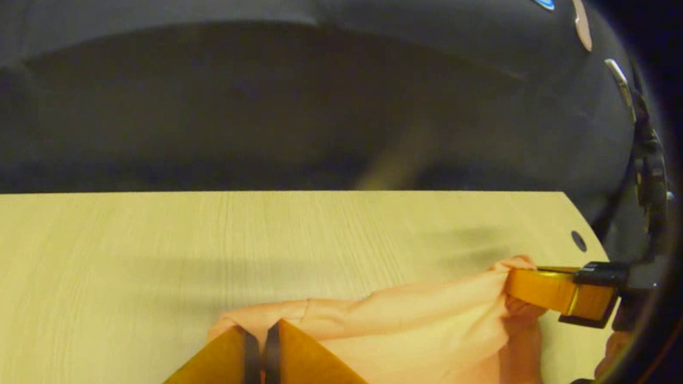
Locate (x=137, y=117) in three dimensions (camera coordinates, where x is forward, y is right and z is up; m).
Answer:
(0.224, -0.208, 0.095)

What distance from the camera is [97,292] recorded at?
14.6cm

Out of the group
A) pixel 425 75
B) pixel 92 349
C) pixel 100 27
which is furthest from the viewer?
pixel 425 75

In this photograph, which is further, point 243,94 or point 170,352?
point 243,94

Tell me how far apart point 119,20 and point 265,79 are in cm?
17.0

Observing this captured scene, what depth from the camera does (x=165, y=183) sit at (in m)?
0.28

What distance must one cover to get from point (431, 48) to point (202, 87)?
257mm

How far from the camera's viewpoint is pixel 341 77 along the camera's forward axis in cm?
26.9

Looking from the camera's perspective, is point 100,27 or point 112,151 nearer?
point 100,27

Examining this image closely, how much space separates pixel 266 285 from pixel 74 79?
0.31 metres

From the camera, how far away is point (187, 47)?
19.9 cm

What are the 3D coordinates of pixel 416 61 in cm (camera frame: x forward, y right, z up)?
(27.7, 9.6, 16.5)

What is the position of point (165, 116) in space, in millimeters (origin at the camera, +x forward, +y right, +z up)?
(236, -177, 94)

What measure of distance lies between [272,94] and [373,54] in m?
0.12

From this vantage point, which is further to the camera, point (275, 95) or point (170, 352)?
point (275, 95)

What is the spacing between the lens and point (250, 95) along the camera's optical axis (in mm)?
254

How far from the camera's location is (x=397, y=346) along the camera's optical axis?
178 mm

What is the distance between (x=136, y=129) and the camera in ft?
0.76

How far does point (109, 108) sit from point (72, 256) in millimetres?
183

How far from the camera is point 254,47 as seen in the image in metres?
0.22

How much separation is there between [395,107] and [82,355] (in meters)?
0.41

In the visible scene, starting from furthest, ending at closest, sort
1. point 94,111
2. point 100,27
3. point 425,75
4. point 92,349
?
1. point 425,75
2. point 94,111
3. point 100,27
4. point 92,349

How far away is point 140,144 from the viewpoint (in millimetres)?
244
